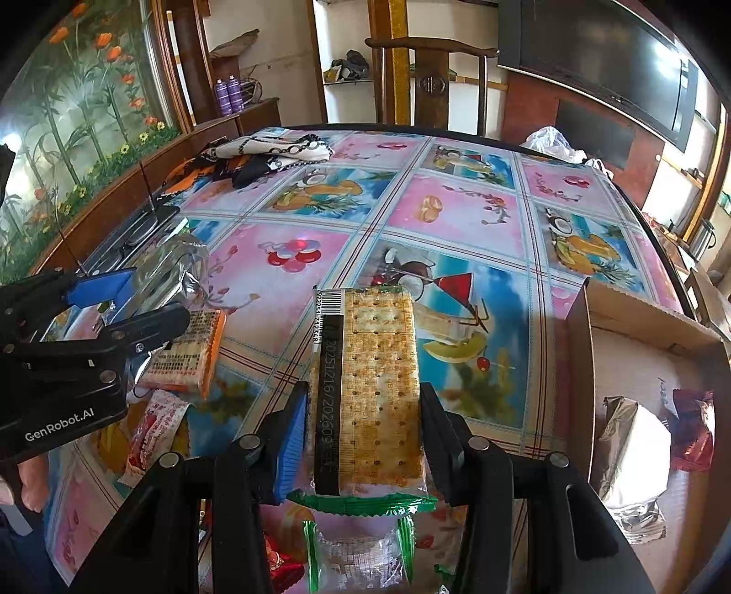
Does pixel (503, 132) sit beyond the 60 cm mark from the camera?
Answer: Yes.
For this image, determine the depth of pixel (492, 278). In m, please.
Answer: 0.198
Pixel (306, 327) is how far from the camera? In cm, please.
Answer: 18.0
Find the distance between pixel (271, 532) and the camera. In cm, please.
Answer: 10.5
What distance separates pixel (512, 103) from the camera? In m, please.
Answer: 0.934
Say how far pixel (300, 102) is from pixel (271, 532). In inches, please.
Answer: 71.3
